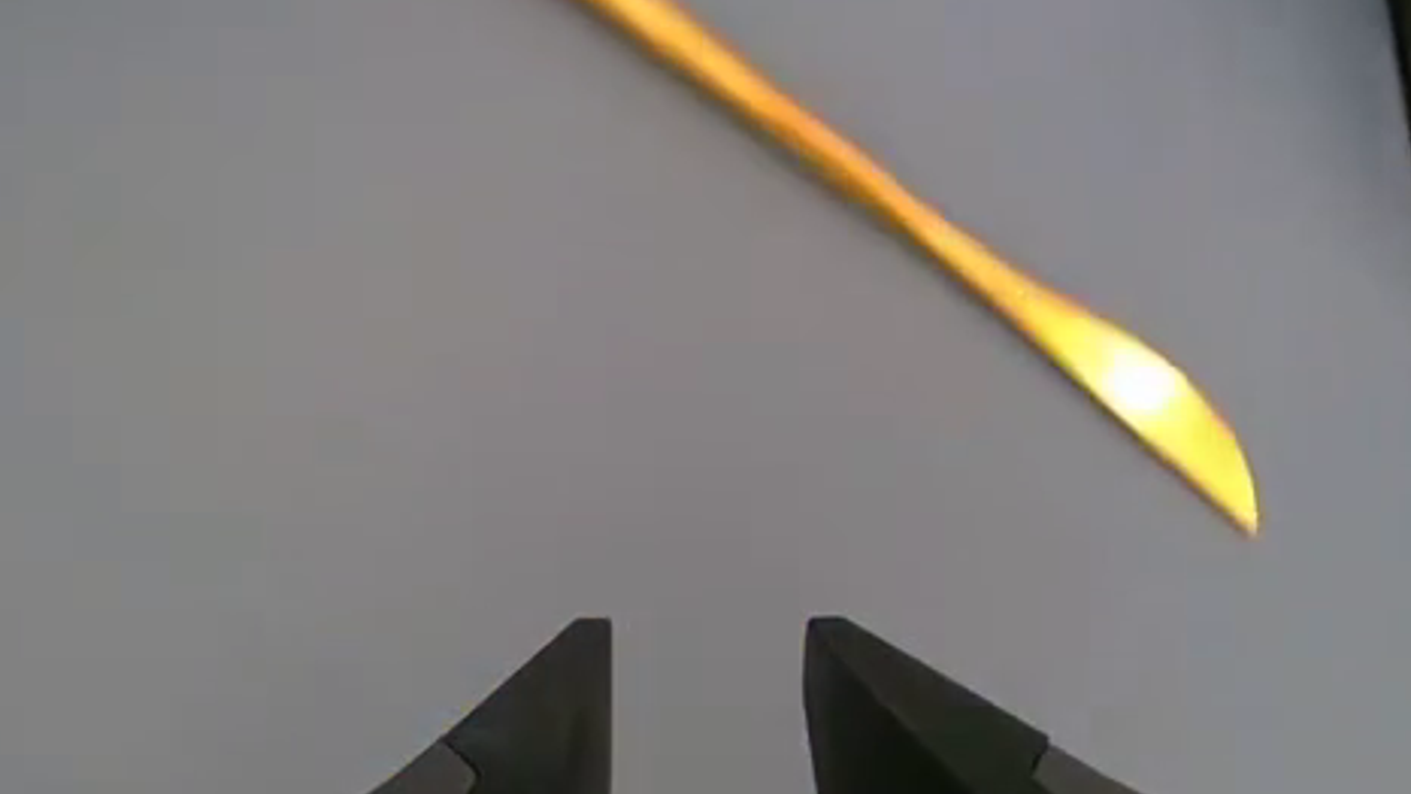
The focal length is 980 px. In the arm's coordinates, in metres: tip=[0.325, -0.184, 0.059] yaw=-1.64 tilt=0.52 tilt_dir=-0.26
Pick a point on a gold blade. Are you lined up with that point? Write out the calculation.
Gold blade: at (1136, 392)
Spot straight below the gripper: (638, 654)
Gap right in the picture ≈ 0.093 m
Gap up in the picture ≈ 0.047 m
Picture right, in the arm's axes = (cos(yaw), sin(yaw)) = (cos(-1.64), sin(-1.64)) = (-0.069, -0.998)
Picture up, in the arm's axes = (-sin(yaw), cos(yaw)) = (0.998, -0.069)
Move = gap right × picture right + gap up × picture up = 0.093 × (-0.069, -0.998) + 0.047 × (0.998, -0.069) = (0.040, -0.096) m
New position = tip + move = (0.325, -0.184) + (0.040, -0.096) = (0.365, -0.280) m
Distance to move = √(0.040² + (-0.096)²) = 0.104 m
Lined up (within 0.02 m)? 0.104 ≥ 0.02, so no
